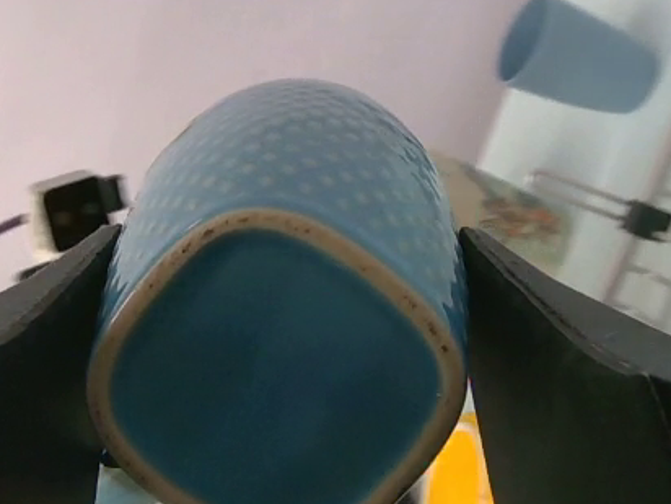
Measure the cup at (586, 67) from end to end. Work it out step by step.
True size ≈ 11.8 cm
Opposite edges: (510, 29), (646, 97)
Apparent size = √((646 − 510)² + (97 − 29)²) = 152 px
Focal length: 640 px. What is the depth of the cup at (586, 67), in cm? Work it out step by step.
Distance = focal length × true size / apparent size = 640 × 11.8 / 152 = 49.7 cm
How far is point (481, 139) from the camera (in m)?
0.84
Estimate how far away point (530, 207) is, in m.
0.53
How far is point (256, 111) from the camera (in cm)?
11.9
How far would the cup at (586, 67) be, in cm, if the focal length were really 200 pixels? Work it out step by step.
Distance = focal length × true size / apparent size = 200 × 11.8 / 152 = 15.5 cm
